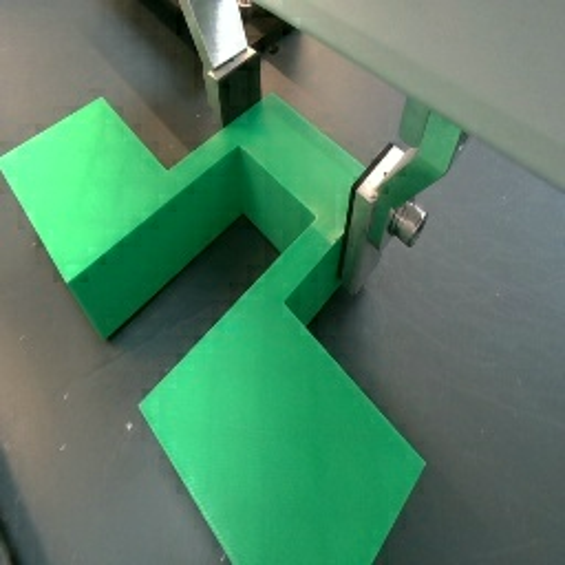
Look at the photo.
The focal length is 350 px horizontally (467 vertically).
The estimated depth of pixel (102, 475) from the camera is 11.7 cm.
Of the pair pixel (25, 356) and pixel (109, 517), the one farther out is pixel (25, 356).
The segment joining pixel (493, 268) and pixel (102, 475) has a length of 17.1 cm.
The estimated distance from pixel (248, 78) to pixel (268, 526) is 12.7 cm.
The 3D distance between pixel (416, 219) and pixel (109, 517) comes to 12.2 cm.
